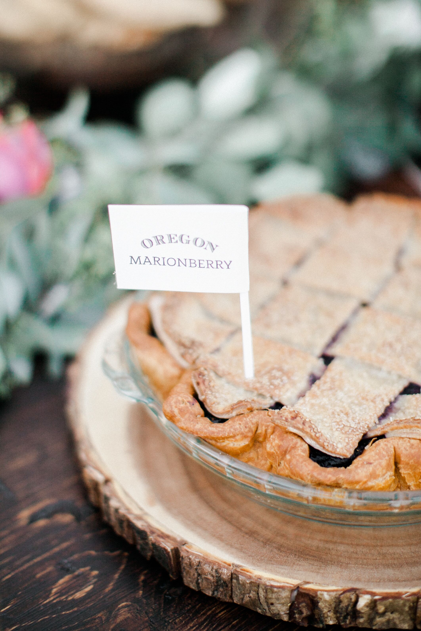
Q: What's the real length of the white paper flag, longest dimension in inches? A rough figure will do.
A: 3
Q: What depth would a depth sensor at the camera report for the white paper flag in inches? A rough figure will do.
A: 13
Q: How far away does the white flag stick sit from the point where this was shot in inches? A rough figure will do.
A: 14
